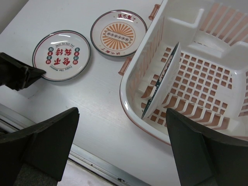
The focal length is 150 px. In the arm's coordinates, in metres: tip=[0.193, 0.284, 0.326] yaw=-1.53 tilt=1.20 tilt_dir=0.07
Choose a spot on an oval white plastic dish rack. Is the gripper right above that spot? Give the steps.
Oval white plastic dish rack: at (133, 87)
Spot straight below the gripper: (134, 132)
Error right in the picture ≈ 0.004 m
Error up in the picture ≈ 0.105 m
Picture right, in the arm's axes = (cos(yaw), sin(yaw)) = (cos(-1.53), sin(-1.53)) = (0.041, -0.999)
Picture up, in the arm's axes = (-sin(yaw), cos(yaw)) = (0.999, 0.041)
Move = error right × picture right + error up × picture up = 0.004 × (0.041, -0.999) + 0.105 × (0.999, 0.041) = (0.105, 0.000) m
Goal = tip + move = (0.193, 0.284) + (0.105, 0.000) = (0.298, 0.284) m
Distance to move = √(0.105² + 0.000²) = 0.105 m
Lined up (within 0.02 m)? 0.105 ≥ 0.02, so no
